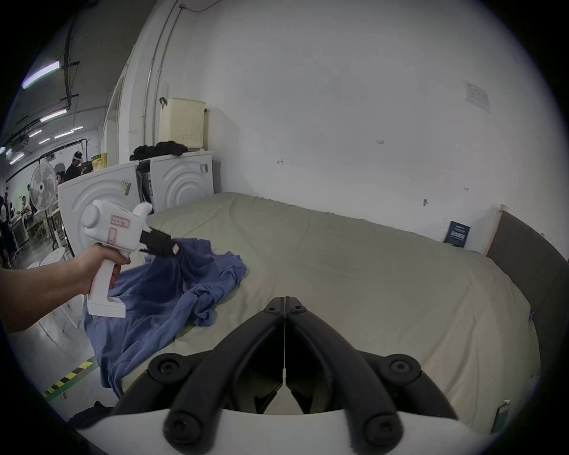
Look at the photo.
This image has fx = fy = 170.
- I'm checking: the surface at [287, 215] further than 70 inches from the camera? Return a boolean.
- false
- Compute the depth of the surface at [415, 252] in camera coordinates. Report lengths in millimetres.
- That's 587 millimetres.
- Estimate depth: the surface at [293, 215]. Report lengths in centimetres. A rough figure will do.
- I'd estimate 90 centimetres.
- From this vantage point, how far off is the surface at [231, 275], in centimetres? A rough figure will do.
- It's about 40 centimetres away.
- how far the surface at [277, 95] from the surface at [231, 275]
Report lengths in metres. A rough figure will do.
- Looks like 1.19 metres.
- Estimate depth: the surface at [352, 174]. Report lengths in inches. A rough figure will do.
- It's about 37 inches away.
